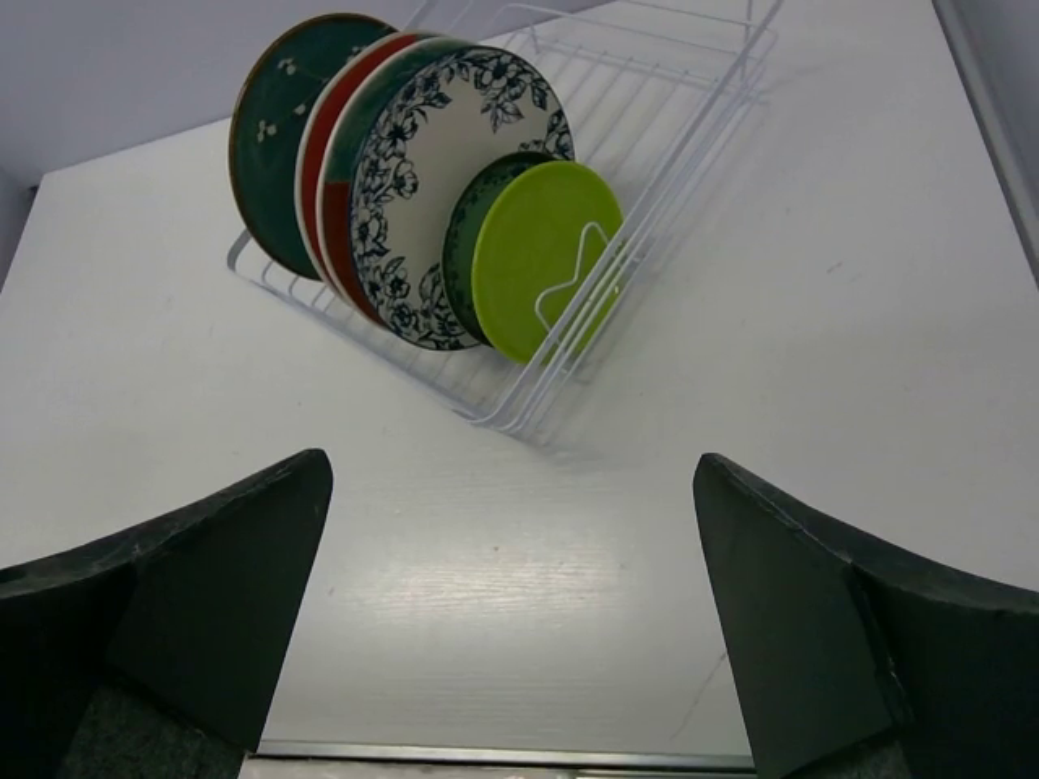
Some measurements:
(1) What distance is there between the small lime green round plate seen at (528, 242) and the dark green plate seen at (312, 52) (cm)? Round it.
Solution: Roughly 22 centimetres in a straight line.
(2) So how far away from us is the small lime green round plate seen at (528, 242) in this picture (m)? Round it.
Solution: About 0.44 metres from the camera.
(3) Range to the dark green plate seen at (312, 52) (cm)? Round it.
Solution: Roughly 47 centimetres from the viewpoint.
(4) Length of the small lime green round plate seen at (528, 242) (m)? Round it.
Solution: Roughly 0.14 metres.
